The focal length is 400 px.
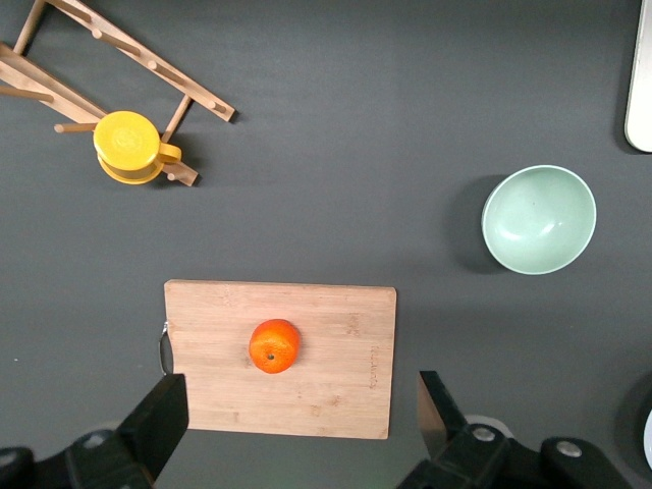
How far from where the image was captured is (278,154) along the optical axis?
53.3 cm

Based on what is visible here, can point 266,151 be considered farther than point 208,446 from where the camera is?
No

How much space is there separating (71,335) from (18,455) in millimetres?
602

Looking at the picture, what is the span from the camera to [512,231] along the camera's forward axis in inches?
20.77

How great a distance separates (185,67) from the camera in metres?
0.52

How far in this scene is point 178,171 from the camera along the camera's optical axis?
0.51 meters

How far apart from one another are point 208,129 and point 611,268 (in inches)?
22.95

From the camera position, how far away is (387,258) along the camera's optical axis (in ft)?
1.82

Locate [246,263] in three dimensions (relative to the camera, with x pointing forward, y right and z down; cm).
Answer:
(56.7, -11.9, 2.1)

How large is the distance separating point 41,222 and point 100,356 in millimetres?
219

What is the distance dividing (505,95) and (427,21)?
0.14m

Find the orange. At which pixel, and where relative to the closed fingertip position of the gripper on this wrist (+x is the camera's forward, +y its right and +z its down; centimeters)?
[274, 345], offset (35.3, -6.1, 6.5)

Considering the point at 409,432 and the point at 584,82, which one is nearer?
the point at 584,82

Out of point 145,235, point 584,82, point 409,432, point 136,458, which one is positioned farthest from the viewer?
point 409,432

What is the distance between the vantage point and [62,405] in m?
0.63

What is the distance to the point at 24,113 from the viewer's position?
0.54 metres

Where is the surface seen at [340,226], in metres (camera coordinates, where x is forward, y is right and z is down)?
(0.548, 0.016, -0.031)

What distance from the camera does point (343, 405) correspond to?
1.936 ft
